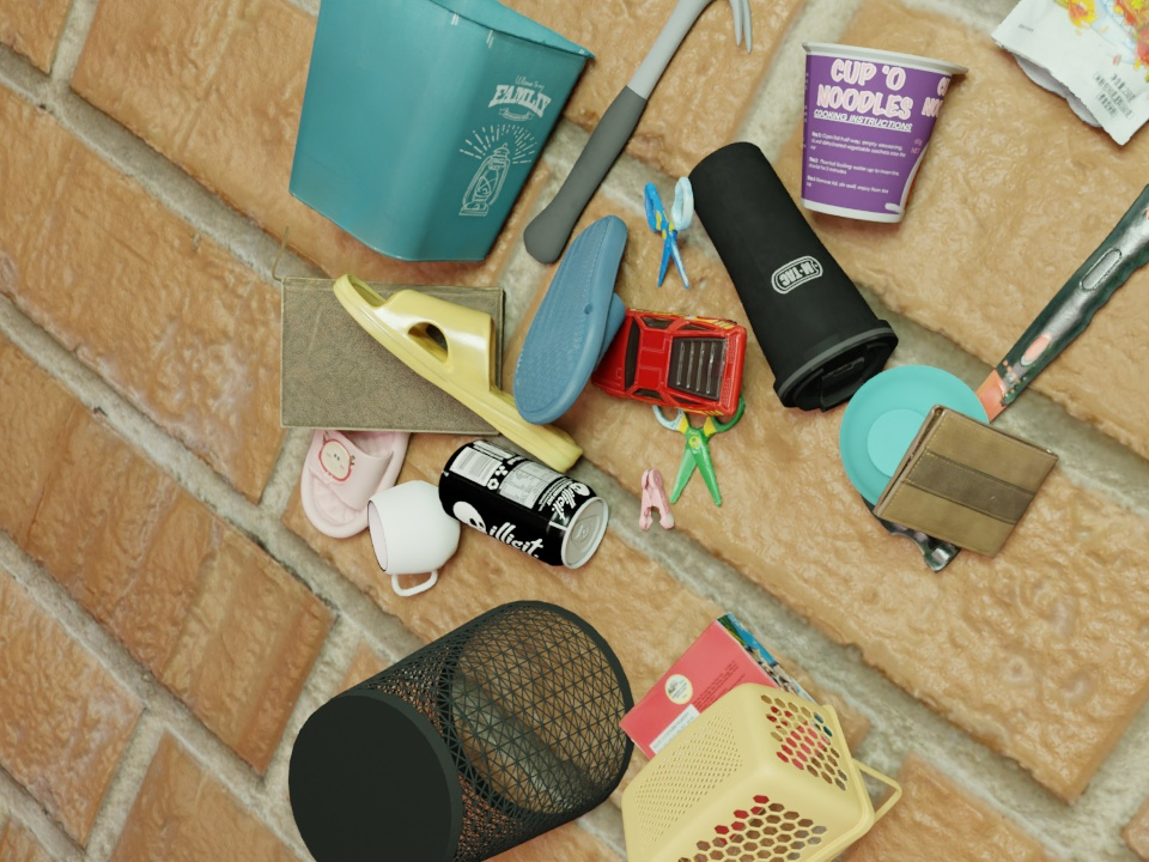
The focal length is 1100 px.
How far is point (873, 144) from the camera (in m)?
0.803
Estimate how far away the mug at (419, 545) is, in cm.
107.5
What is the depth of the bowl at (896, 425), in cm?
85.6
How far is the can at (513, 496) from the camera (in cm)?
102.1
